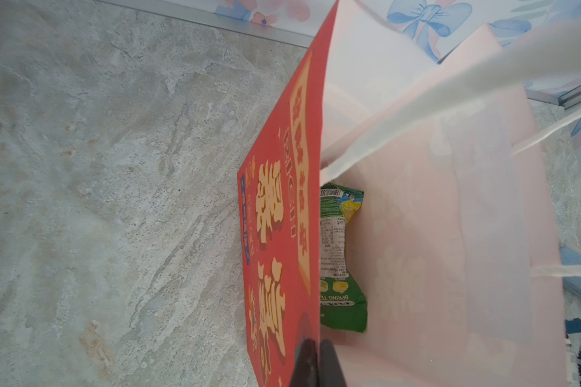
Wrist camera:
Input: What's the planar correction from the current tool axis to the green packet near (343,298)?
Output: right by 2.6 centimeters, down by 12.2 centimeters
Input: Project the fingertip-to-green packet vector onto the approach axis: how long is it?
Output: ~14.4 centimeters
